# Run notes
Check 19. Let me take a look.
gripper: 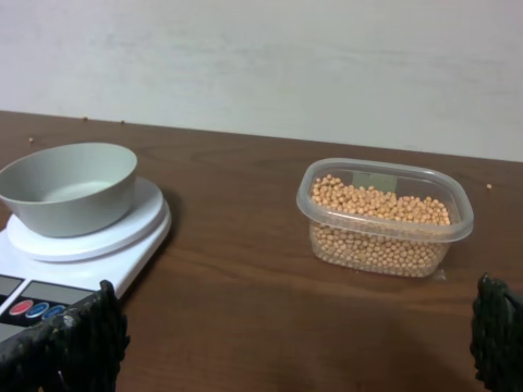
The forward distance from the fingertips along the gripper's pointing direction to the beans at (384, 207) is 24.2 centimeters.
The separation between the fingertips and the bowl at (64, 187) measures 36.7 centimeters.
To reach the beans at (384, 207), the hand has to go right.
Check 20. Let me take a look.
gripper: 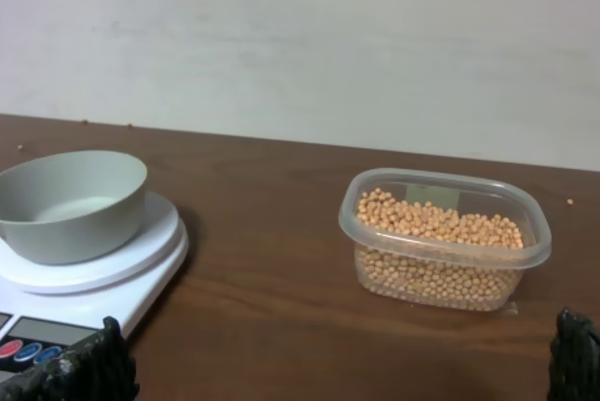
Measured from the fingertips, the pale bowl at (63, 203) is 36.6 centimeters away.
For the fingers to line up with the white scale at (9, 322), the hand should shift 22.1 centimeters left.
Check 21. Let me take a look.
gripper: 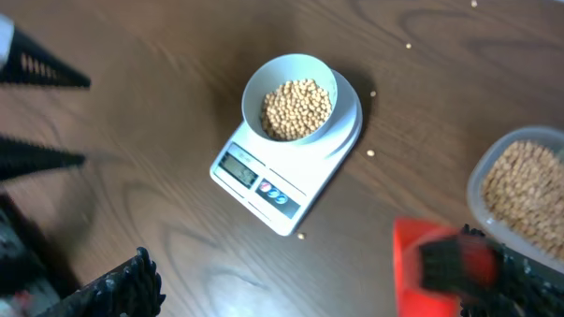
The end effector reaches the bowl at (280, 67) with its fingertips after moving 2.3 centimeters left, 1.9 centimeters up and 33.7 centimeters forward.
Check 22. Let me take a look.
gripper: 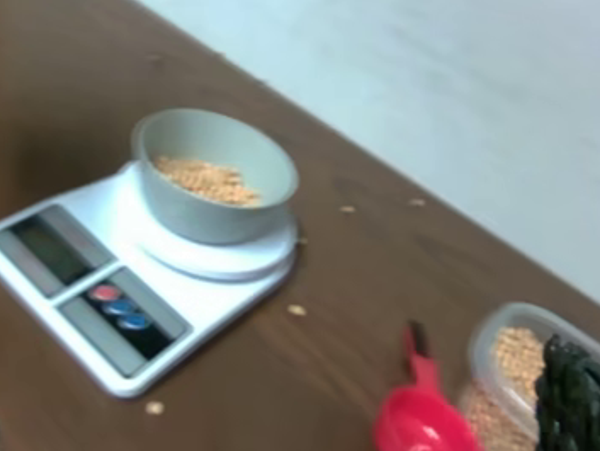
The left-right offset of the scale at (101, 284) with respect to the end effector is 9.7 centimeters left.
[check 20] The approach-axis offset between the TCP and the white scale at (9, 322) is 15.5 centimeters.
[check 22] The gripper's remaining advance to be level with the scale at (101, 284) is 23.5 centimeters.
